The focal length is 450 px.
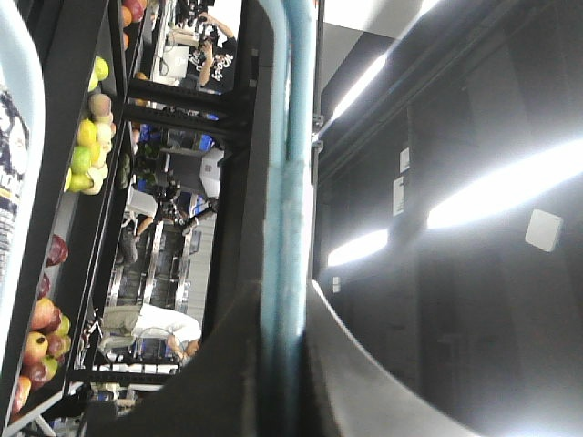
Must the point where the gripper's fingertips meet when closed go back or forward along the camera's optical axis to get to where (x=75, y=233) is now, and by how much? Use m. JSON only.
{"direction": "forward", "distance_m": 1.420}

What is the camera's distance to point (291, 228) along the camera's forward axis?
4.13 inches

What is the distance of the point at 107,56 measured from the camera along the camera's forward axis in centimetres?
147.8

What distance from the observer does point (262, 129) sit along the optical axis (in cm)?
158.8

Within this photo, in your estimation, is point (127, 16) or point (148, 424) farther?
point (127, 16)

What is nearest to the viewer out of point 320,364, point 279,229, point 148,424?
point 148,424

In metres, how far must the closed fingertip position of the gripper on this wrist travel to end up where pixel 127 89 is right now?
1.892

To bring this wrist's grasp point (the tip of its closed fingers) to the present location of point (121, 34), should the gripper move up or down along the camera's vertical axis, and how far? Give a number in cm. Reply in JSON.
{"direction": "up", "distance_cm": 56.6}

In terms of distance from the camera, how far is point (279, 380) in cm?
8.7

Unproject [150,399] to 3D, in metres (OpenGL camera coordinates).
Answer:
(-0.019, -0.030, -0.067)

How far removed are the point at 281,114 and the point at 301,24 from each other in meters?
0.029

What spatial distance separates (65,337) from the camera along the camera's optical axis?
1.370 m

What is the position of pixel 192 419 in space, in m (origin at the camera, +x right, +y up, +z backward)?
(-0.012, -0.030, -0.062)

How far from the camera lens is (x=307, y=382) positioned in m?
0.094

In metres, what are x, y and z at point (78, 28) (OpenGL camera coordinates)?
(-0.503, 0.425, -1.130)

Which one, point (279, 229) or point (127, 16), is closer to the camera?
point (279, 229)

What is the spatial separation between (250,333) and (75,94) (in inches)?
44.19

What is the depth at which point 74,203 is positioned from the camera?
1510 millimetres

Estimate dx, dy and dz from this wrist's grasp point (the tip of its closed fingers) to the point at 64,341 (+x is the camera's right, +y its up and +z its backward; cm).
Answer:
(-64.2, -39.2, -122.6)

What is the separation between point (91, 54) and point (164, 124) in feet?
2.591

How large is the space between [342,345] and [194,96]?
197.9cm

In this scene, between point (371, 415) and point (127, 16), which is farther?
point (127, 16)

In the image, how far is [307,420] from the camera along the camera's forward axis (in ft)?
0.294

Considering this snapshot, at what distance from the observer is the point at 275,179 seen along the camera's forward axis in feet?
0.354

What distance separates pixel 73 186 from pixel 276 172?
128.9 cm

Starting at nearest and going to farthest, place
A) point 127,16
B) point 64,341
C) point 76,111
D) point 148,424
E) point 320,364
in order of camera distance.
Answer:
point 148,424 → point 320,364 → point 76,111 → point 64,341 → point 127,16
